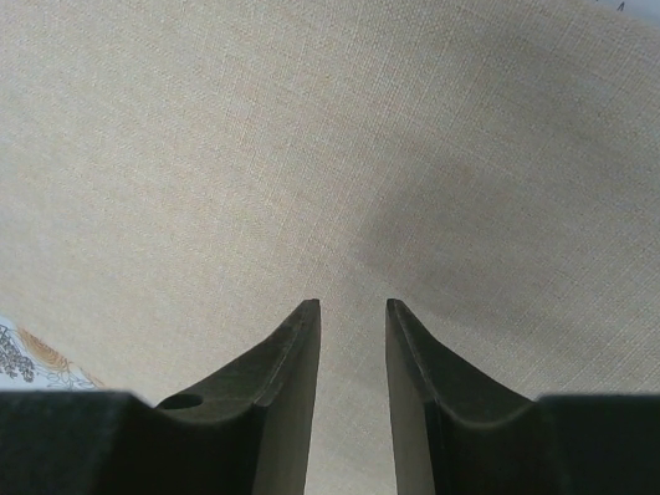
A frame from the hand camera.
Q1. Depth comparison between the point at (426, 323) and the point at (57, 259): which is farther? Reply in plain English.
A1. It would be the point at (57, 259).

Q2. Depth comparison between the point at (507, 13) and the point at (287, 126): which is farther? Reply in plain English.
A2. It would be the point at (287, 126).

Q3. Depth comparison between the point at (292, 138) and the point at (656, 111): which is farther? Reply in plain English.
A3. It would be the point at (292, 138).

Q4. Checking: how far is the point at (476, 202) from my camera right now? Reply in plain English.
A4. 15.0 cm, roughly.

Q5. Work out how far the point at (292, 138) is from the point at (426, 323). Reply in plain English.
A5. approx 8.0 cm

